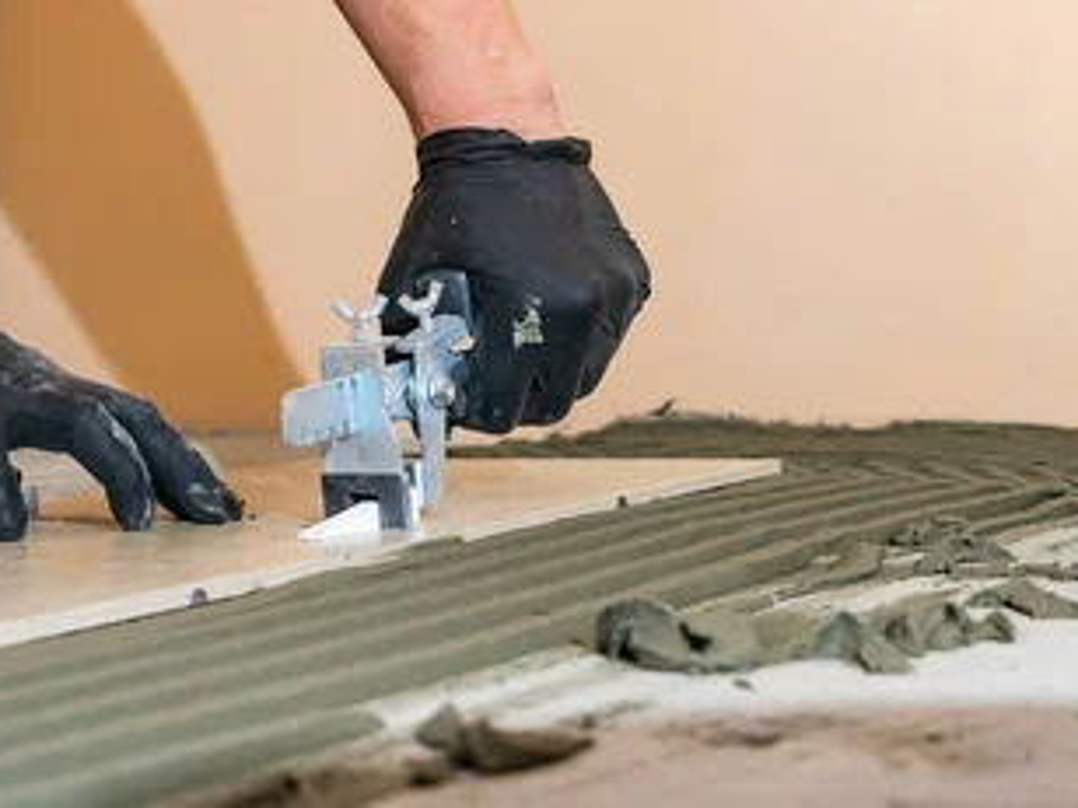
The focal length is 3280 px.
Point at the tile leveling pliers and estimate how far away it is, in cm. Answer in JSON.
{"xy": [386, 400], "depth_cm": 139.9}
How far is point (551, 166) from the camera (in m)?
1.497
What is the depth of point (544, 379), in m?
1.465
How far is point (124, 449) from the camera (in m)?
1.419
